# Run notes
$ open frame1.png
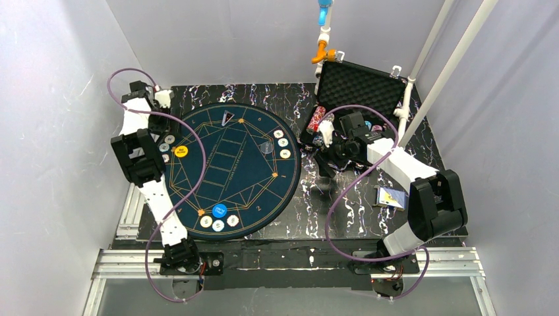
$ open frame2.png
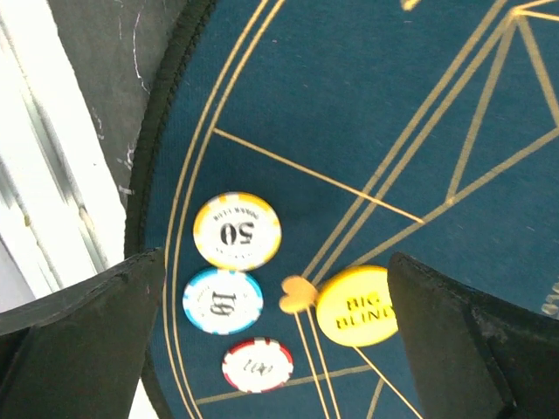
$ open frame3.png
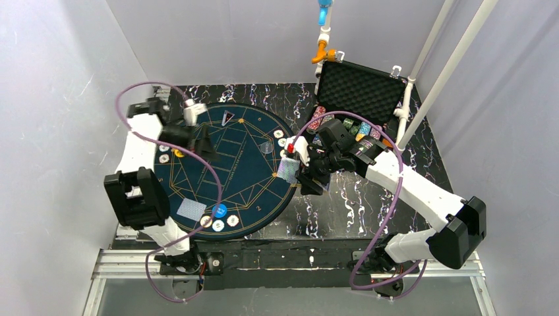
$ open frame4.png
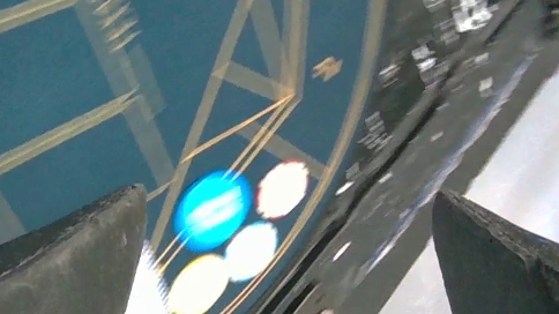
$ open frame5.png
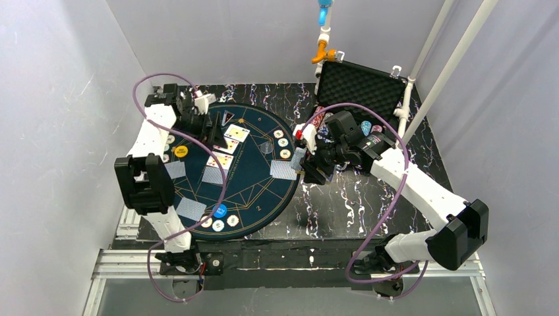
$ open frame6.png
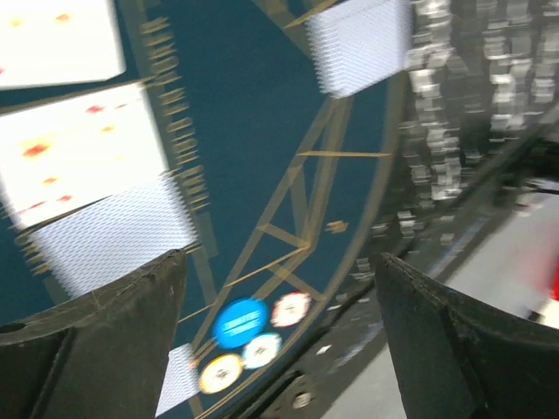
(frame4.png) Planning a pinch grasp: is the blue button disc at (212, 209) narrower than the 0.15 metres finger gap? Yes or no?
Yes
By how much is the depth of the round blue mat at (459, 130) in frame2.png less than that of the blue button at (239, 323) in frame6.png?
0.183 metres
